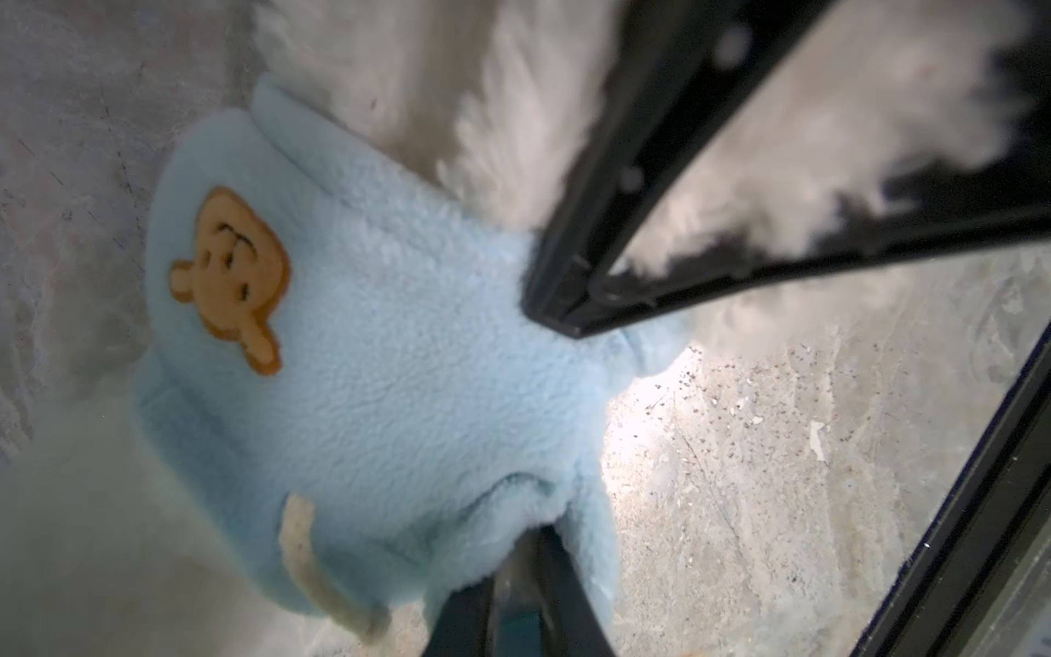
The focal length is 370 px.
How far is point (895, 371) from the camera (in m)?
0.188
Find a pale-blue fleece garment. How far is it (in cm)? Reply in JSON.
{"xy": [428, 414], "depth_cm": 7.3}
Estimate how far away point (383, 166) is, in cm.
6.6
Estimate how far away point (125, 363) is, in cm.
17.5
